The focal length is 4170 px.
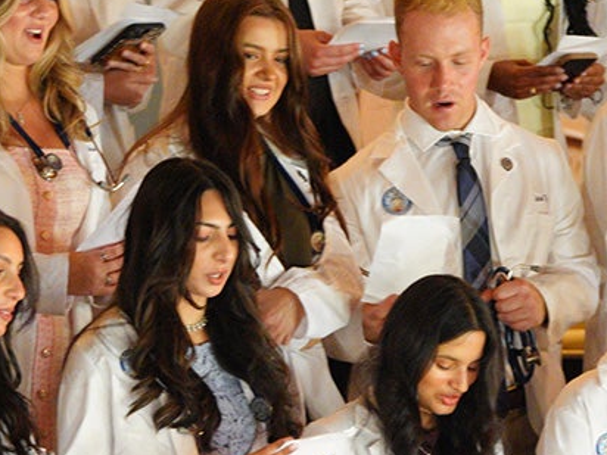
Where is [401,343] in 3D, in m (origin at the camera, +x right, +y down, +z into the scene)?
(0.19, 0.23, 8.18)

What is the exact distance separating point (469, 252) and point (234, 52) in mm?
940

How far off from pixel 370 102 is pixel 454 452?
19.7 feet

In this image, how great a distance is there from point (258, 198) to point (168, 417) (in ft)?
4.55

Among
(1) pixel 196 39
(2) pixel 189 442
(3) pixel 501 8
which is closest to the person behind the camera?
(2) pixel 189 442

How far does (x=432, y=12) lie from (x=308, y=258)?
28.4 inches

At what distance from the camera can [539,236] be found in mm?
9824

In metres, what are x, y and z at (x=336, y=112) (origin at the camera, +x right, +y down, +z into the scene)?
(0.08, -0.29, 10.67)

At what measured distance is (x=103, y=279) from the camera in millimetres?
8538

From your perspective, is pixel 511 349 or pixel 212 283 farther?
pixel 511 349

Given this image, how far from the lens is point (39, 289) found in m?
8.56

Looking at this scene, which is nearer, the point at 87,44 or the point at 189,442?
the point at 189,442

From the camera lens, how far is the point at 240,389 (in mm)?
8135

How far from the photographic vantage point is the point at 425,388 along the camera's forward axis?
8159 millimetres

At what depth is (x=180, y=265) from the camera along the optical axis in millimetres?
7969

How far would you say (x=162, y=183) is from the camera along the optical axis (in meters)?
8.07

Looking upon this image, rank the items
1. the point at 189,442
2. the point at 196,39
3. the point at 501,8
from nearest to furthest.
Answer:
the point at 189,442
the point at 196,39
the point at 501,8

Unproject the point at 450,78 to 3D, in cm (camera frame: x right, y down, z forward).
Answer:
(34, -34, 961)

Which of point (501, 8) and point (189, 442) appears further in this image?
point (501, 8)

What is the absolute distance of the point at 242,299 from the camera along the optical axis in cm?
818

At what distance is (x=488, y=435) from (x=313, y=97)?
2478mm

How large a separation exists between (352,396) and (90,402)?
1745 mm

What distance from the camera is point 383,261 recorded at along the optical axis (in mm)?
8822
